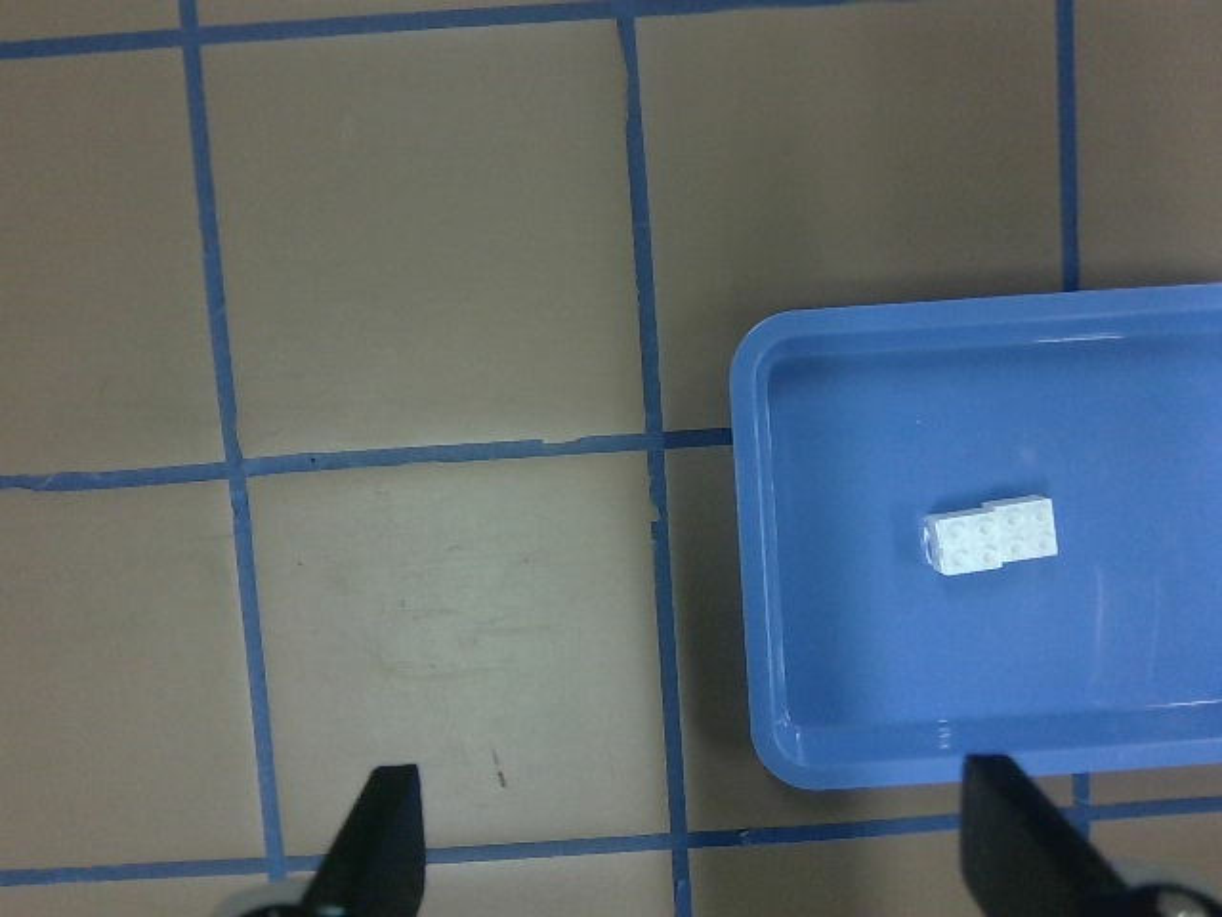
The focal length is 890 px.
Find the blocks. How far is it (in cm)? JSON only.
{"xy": [988, 537], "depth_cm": 49.2}
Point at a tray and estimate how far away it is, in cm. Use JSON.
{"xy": [1146, 707], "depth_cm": 52.1}
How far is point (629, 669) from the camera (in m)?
0.520
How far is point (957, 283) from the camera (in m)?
0.503
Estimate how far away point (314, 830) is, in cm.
52.8
